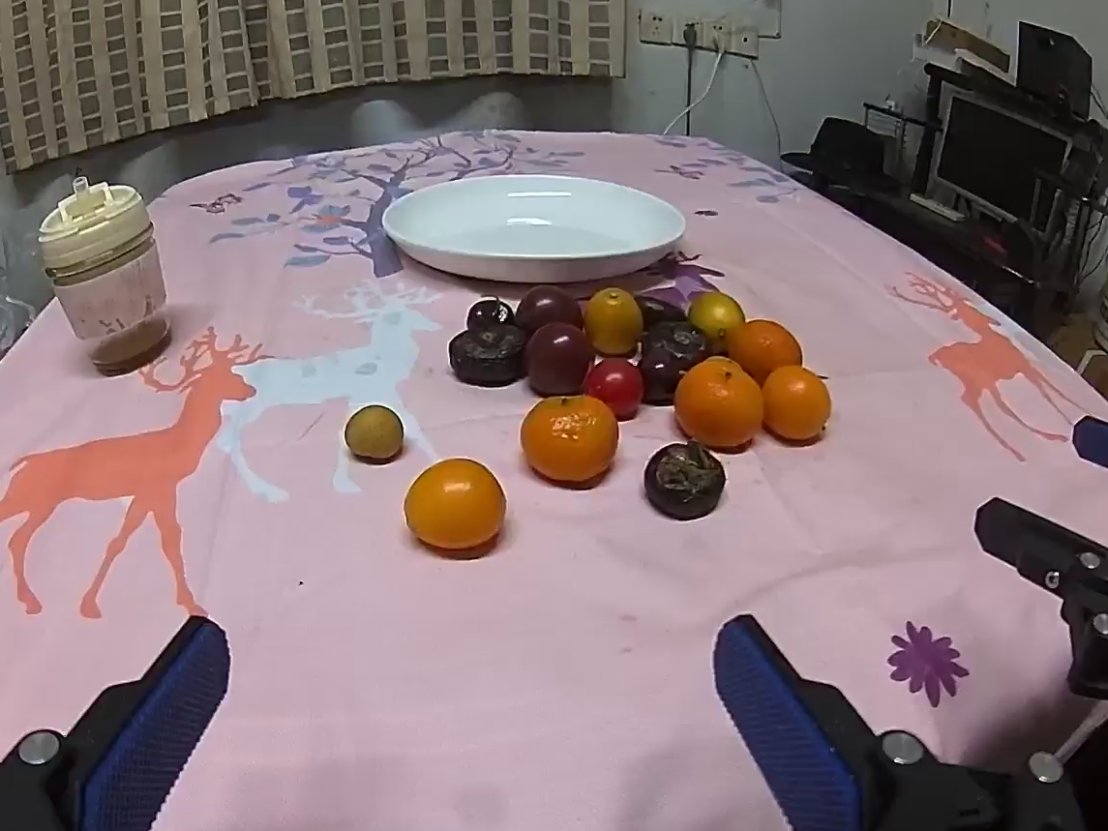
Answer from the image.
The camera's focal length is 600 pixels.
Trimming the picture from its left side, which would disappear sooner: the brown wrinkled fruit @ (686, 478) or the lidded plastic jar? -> the lidded plastic jar
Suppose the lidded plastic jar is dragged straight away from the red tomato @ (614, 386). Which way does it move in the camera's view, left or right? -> left
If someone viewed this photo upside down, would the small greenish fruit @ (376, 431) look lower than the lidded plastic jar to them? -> no
